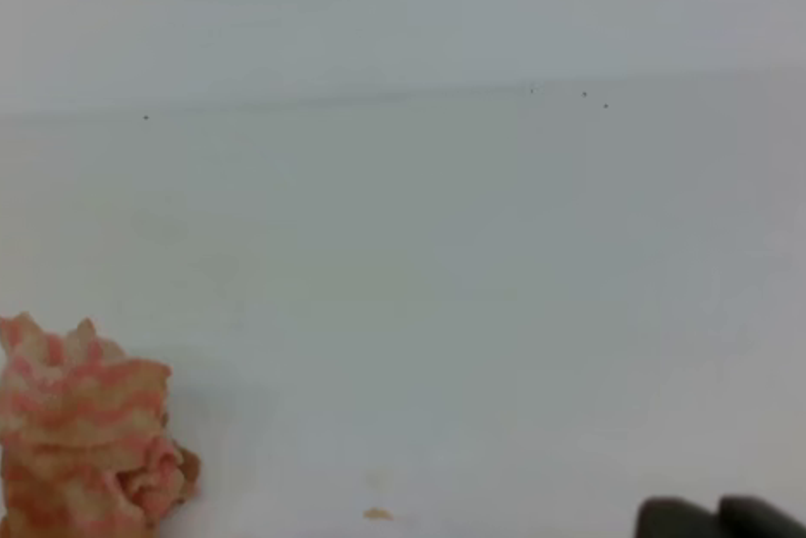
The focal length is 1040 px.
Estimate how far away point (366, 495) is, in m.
0.37
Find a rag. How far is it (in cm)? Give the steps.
Location: (83, 452)
Edge pixels: (0, 456), (178, 445)
Size in pixels = sqrt((178 - 0)**2 + (456 - 445)**2) = 178 px
Actual size ~ 6.0 cm
Distance from the camera = focal length * actual size / size in pixels = 1040 * 6.0 / 178 = 35.1 cm
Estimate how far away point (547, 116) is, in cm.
54.6
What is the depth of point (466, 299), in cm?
44.6
